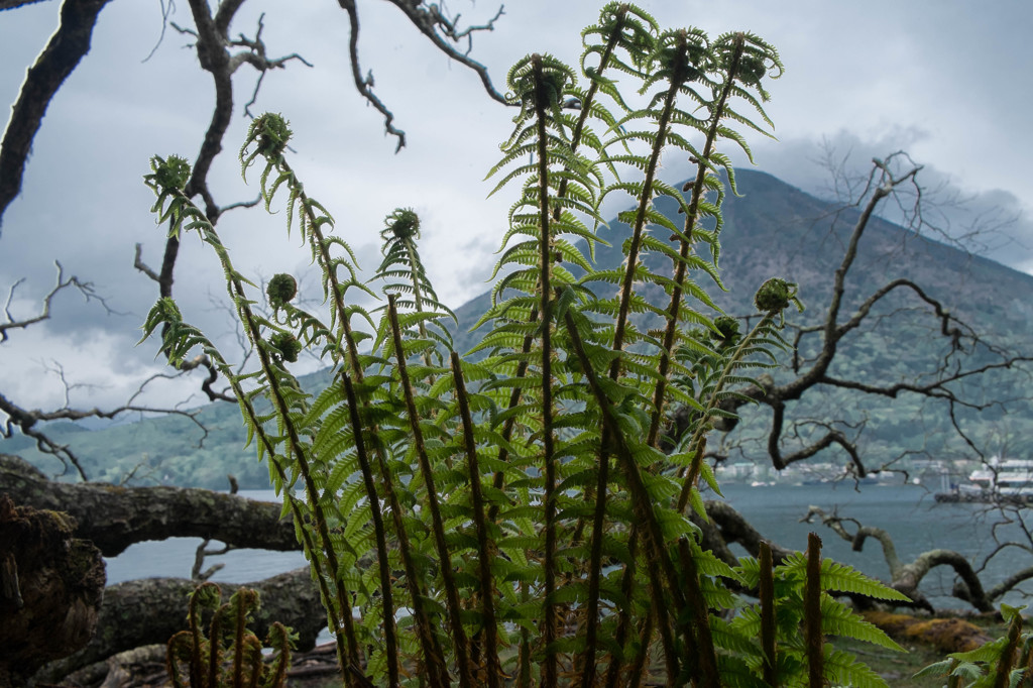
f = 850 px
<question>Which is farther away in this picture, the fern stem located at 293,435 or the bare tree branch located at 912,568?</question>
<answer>bare tree branch</answer>
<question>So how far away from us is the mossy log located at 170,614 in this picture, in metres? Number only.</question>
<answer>2.03</answer>
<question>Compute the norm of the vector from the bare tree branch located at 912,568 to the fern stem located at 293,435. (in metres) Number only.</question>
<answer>2.67</answer>
